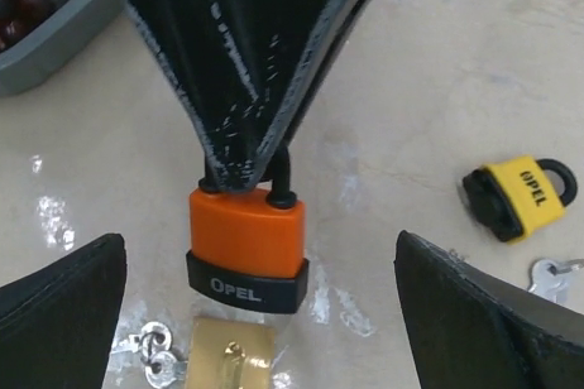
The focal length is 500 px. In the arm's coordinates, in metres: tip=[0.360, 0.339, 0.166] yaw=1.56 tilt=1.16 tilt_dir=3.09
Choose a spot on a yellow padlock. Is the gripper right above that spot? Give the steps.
Yellow padlock: pixel (513, 201)
Where the gripper would land: (253, 254)
Gap right in the image ~ 0.159 m
Gap up in the image ~ 0.047 m
Image right, in the arm's axes = (cos(yaw), sin(yaw)) = (cos(1.56), sin(1.56)) = (0.011, 1.000)
Image up, in the arm's axes = (-sin(yaw), cos(yaw)) = (-1.000, 0.011)
Move = gap right * image right + gap up * image up = 0.159 * (0.011, 1.000) + 0.047 * (-1.000, 0.011) = (-0.045, 0.160) m
Goal = tip + move = (0.360, 0.339) + (-0.045, 0.160) = (0.315, 0.499) m
Distance to move = sqrt((-0.045)**2 + 0.160**2) = 0.166 m
Lined up (within 0.02 m)? 0.166 >= 0.02, so no
